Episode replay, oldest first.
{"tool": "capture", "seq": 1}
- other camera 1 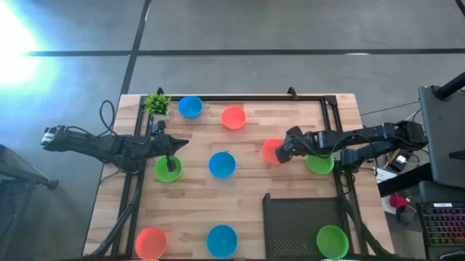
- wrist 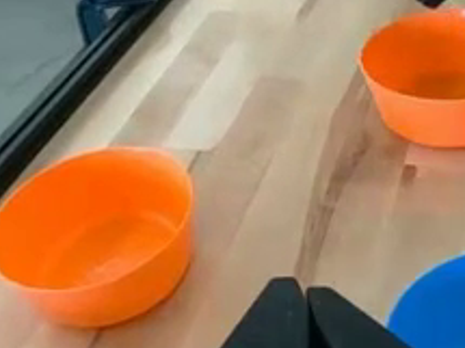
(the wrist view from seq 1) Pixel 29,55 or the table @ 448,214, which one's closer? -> The table @ 448,214 is nearer.
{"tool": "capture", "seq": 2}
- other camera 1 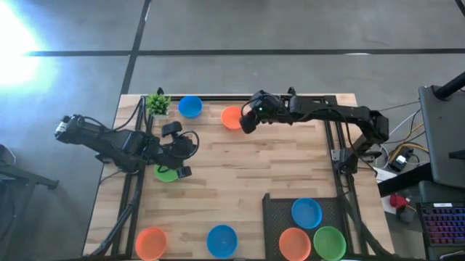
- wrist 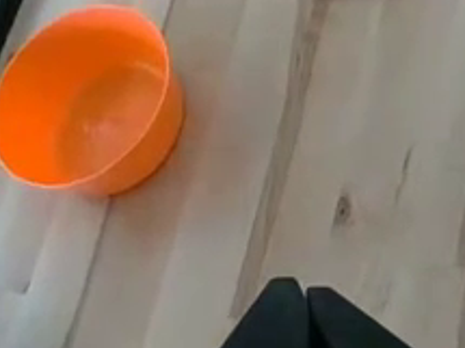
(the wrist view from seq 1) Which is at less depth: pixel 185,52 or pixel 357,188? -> Pixel 357,188.
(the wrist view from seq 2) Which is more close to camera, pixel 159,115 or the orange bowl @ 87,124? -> The closer one is pixel 159,115.
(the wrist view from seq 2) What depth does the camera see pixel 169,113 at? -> Somewhere near 40.1 cm.
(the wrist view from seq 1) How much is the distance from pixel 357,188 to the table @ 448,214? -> approx 6.0 cm
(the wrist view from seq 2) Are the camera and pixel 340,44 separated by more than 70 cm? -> no
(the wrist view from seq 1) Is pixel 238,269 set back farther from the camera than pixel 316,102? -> no
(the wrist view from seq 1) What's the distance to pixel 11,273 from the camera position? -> That's 38.9 cm.
